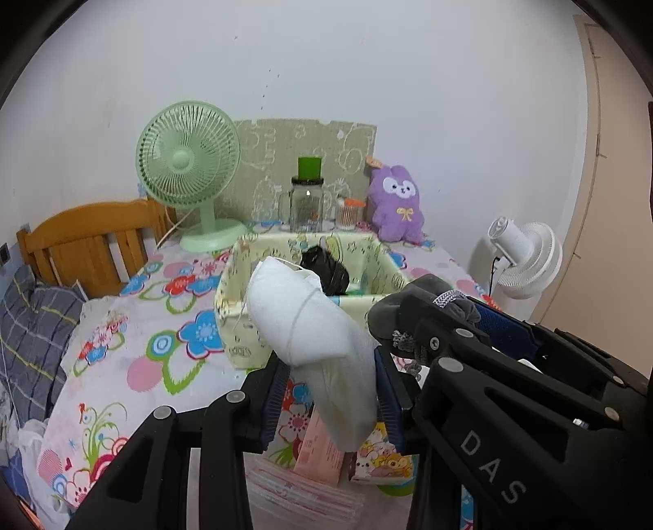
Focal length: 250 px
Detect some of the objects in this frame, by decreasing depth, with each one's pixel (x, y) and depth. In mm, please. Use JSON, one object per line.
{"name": "white electric fan", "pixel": [530, 259], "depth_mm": 609}
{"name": "purple plush toy", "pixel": [393, 193], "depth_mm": 573}
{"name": "glass jar", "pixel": [305, 197], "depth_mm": 516}
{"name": "green electric fan", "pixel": [188, 153], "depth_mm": 345}
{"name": "cartoon print box", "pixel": [374, 274], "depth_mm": 336}
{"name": "black plastic bag", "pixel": [334, 277], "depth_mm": 316}
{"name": "pink box", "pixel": [319, 460], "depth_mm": 178}

